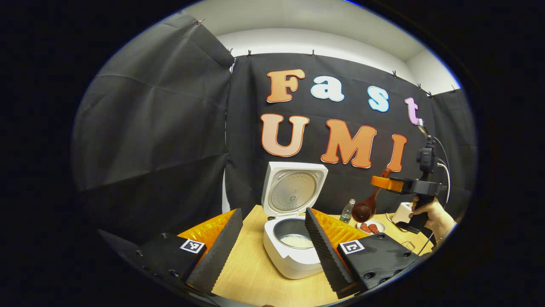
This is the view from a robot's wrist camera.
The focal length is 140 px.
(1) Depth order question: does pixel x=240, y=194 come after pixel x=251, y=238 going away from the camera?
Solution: yep
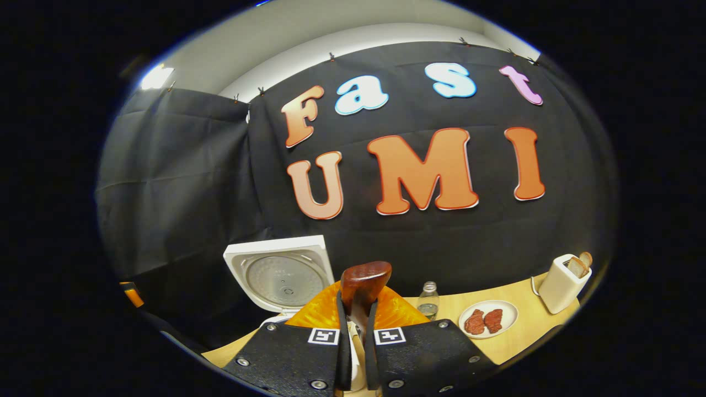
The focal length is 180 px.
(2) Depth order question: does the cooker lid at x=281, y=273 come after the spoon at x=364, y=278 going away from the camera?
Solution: yep
